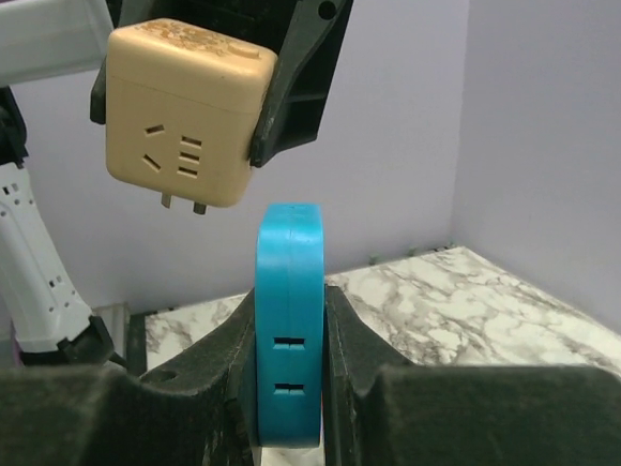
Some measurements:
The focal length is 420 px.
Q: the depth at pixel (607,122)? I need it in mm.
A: about 628 millimetres
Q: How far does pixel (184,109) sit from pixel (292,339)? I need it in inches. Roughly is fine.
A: about 4 inches
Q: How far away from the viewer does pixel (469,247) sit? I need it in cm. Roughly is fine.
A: about 98 centimetres
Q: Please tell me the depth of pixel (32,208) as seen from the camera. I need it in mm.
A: about 437 millimetres
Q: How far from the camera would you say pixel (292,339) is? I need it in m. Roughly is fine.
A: about 0.10 metres
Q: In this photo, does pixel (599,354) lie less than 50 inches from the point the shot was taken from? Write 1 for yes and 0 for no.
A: 1
